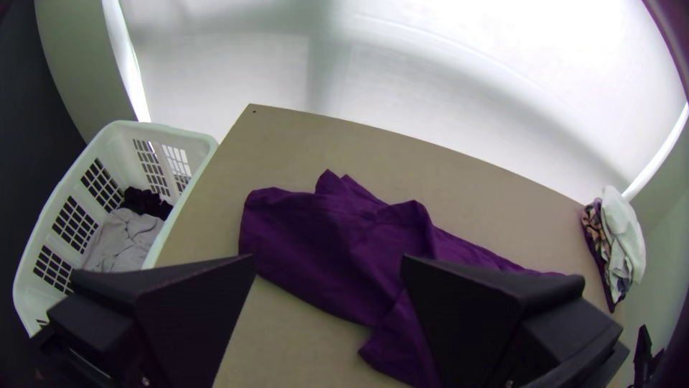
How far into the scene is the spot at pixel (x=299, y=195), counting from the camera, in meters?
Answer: About 0.296 m from the camera.
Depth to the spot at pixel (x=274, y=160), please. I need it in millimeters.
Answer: About 395 mm.
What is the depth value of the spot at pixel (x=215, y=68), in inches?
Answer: The camera is 18.4 in from the spot at pixel (x=215, y=68).
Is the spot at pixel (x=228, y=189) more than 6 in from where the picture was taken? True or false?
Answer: true
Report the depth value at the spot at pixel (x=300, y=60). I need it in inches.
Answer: 17.5 in, roughly.
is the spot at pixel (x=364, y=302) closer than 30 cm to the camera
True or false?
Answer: true
